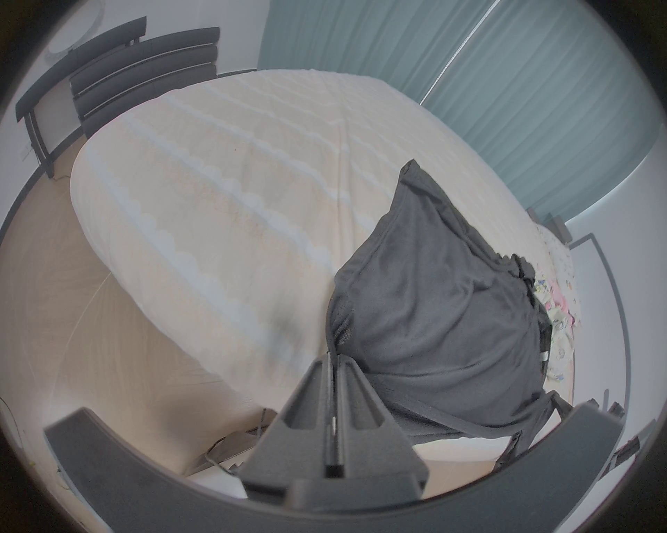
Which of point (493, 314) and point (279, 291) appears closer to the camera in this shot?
point (279, 291)

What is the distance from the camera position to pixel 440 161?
37.1cm

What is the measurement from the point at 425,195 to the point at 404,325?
19.4 centimetres

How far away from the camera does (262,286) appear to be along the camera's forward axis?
12.4cm

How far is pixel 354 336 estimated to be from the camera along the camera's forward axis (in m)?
0.118

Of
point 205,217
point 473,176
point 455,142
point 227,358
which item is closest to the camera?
point 227,358

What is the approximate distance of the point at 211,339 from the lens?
0.339 ft

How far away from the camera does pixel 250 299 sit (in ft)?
0.388

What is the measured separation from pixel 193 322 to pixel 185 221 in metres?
0.080

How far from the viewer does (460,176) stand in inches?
15.32

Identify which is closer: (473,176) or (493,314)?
(493,314)

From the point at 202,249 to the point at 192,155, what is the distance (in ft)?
0.396

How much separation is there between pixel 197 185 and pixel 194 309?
0.364ft

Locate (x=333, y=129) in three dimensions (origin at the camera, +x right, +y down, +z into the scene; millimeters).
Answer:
(1, -218, 248)

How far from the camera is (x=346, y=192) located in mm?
187

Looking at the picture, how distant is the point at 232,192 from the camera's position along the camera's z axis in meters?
0.143

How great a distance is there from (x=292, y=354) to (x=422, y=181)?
0.870ft

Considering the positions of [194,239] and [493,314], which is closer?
[194,239]

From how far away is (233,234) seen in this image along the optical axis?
13.0 cm

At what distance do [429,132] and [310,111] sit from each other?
0.480 m

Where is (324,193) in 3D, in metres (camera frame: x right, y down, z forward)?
(-0.008, -0.076, 0.181)

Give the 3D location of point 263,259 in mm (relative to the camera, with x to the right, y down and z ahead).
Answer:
(-52, -5, 132)

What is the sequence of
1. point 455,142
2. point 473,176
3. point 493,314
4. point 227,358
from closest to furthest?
point 227,358 < point 493,314 < point 473,176 < point 455,142
